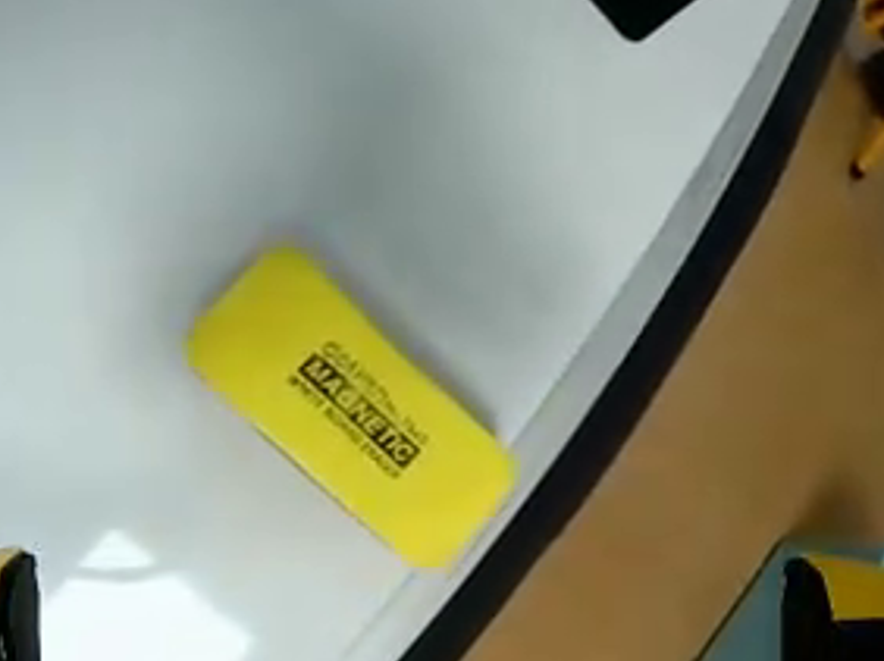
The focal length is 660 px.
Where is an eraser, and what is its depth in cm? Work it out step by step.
Position in the image: (349, 408)
Edge pixels: (224, 288), (477, 531)
Apparent size = sqrt((477 - 224)^2 + (531 - 288)^2) = 351 px
True size ≈ 11.0 cm
Distance = focal length * true size / apparent size = 660 * 11.0 / 351 = 20.7 cm
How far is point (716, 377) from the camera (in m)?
1.216
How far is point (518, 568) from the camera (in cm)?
23.6
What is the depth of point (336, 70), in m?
0.242
